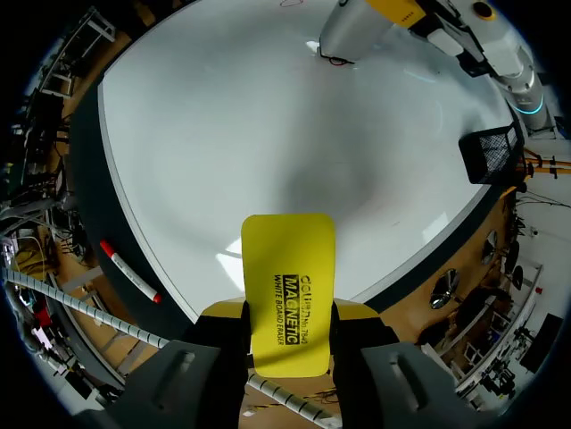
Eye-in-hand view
Report the depth value at pixel 301,180. I need it in centimetres. Return JSON.

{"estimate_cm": 18.5}

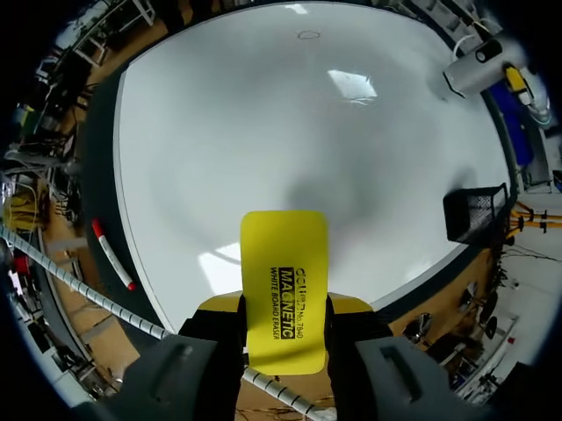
Report the depth value at the eraser near 283,254. I need it in centimetres. Return JSON.

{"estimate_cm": 9.2}

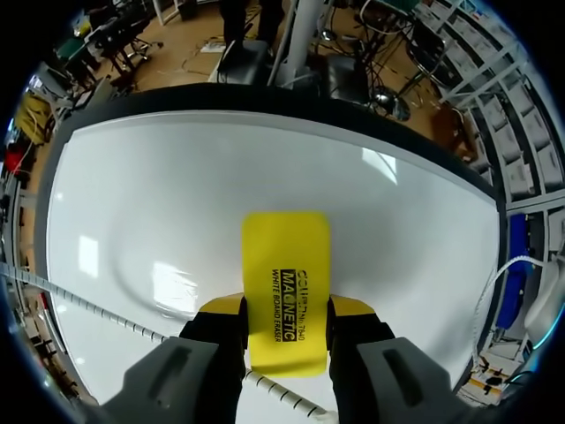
Report the depth value at the eraser near 287,292. I need it in centimetres. Return JSON.

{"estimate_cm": 8.9}

